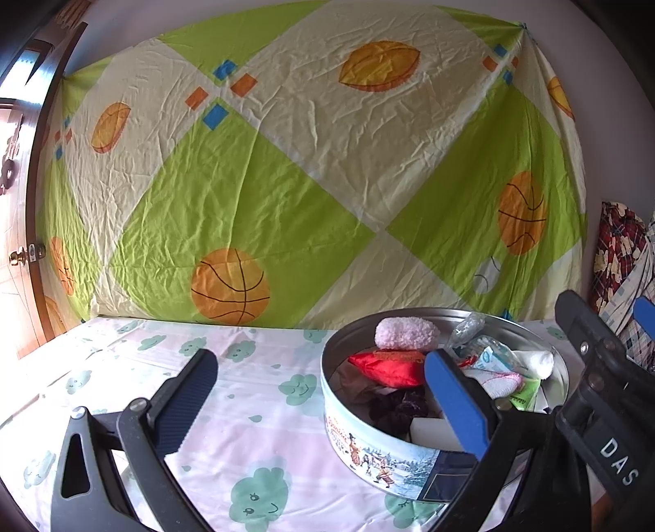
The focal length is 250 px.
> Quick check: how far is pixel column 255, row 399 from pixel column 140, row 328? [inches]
14 in
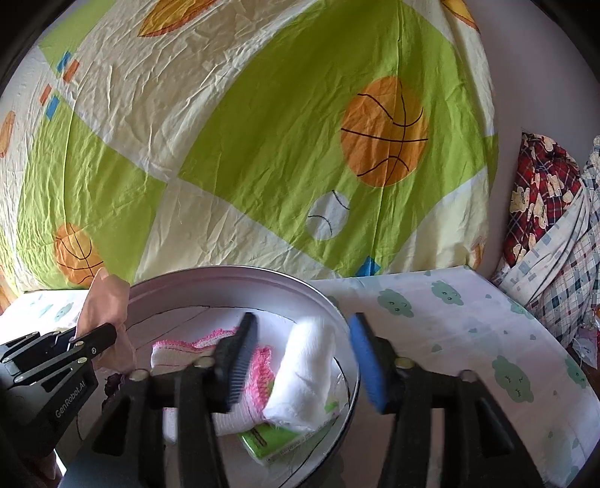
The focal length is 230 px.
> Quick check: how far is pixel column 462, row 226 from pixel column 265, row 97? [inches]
13 in
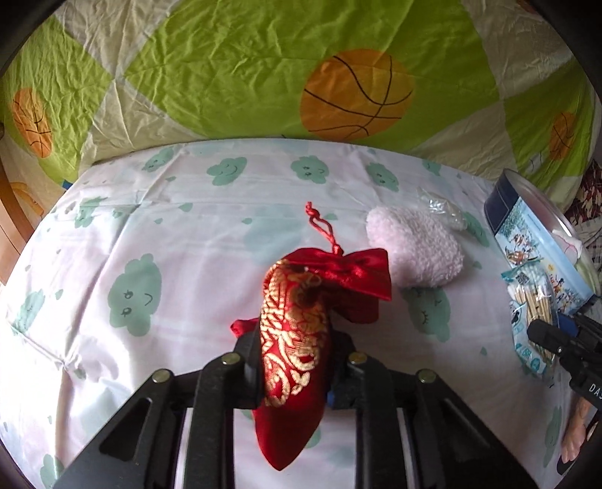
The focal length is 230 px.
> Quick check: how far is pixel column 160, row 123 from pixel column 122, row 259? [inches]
8 in
